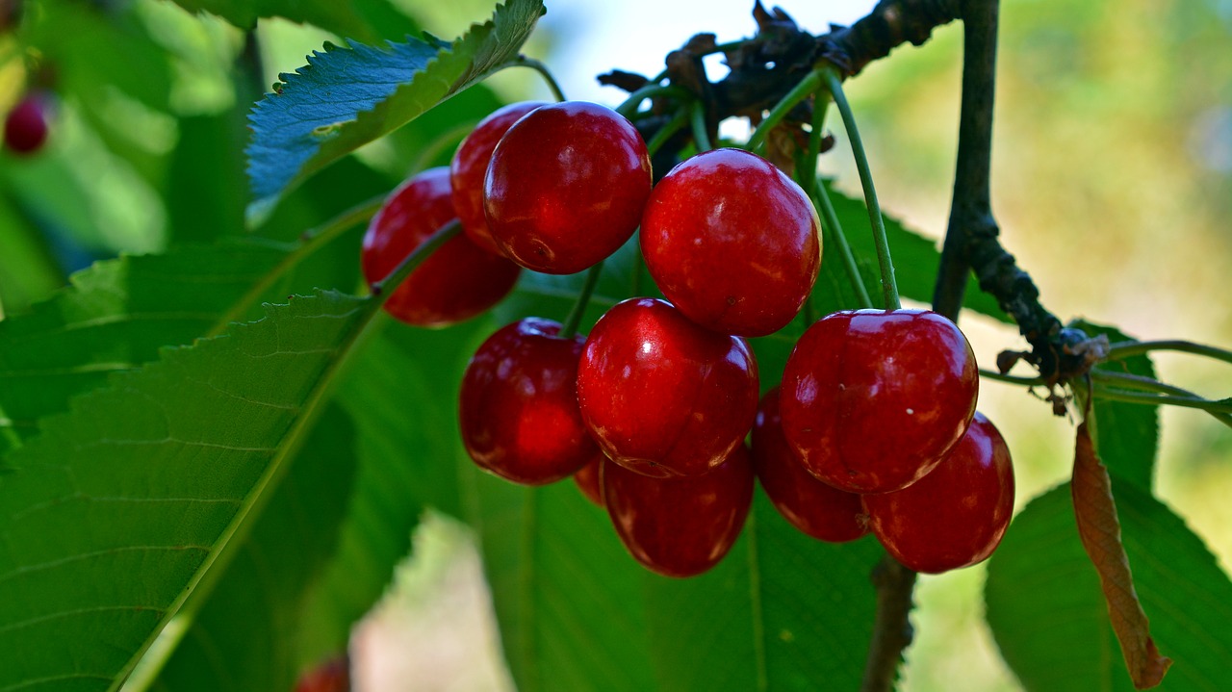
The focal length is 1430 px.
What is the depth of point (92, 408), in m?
0.17
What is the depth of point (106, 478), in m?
0.17
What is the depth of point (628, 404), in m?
0.17
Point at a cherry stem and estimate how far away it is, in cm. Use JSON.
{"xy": [867, 189], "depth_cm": 17.3}
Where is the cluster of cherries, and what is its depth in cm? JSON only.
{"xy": [693, 353], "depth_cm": 16.6}
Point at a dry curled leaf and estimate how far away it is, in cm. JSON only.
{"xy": [1113, 563], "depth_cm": 17.4}
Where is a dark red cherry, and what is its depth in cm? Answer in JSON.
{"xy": [879, 397], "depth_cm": 15.9}
